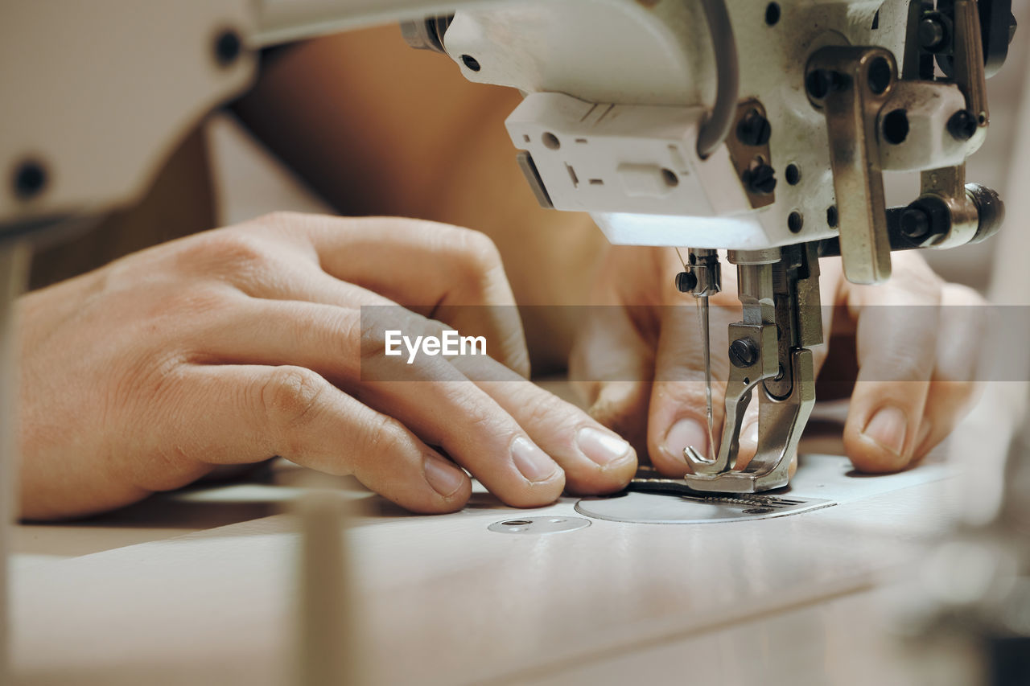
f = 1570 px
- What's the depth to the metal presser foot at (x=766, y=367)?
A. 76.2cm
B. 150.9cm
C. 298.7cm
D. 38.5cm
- D. 38.5cm
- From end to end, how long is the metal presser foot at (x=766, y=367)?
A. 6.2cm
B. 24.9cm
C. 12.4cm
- A. 6.2cm
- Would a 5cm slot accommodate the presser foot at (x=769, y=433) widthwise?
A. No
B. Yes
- B. Yes
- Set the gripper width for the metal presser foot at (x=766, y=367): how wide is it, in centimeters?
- 2.1cm
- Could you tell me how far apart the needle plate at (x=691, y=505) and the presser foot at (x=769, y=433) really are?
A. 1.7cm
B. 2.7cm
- B. 2.7cm
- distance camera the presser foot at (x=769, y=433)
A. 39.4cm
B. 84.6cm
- A. 39.4cm
